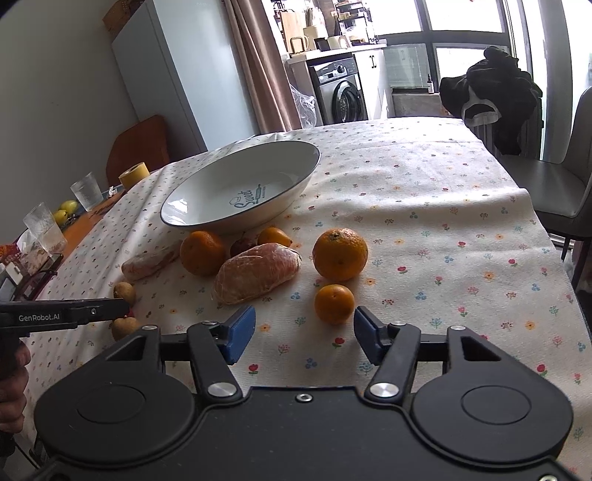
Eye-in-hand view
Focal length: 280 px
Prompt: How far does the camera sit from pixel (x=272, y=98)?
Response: 1.185 m.

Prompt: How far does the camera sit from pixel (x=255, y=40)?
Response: 1.031 m.

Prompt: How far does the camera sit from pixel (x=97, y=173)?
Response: 1.100 m.

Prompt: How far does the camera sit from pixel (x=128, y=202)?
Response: 0.499 m.

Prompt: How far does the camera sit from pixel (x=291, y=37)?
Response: 1.378 m.

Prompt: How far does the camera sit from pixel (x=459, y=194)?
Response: 0.240 m.

